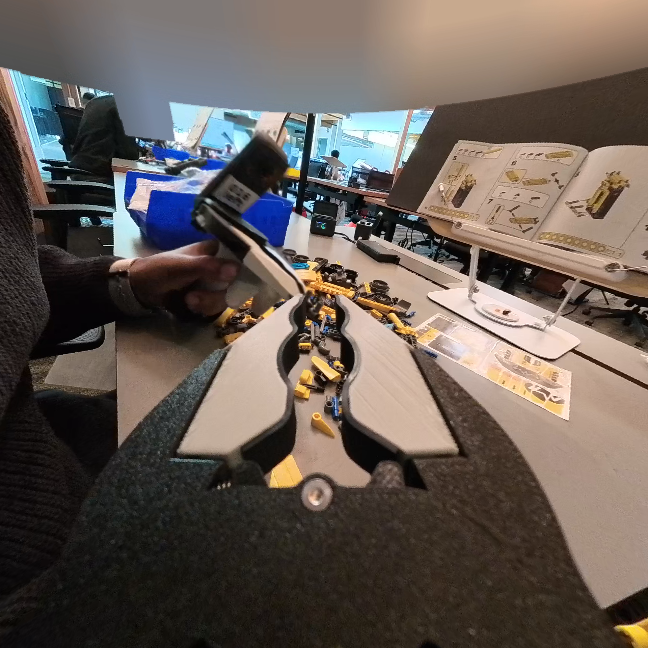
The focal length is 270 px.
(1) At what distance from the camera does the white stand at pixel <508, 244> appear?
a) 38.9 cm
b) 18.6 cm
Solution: a
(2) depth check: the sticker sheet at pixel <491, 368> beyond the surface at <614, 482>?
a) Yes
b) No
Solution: a
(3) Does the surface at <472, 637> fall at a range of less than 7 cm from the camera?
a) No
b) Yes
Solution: b
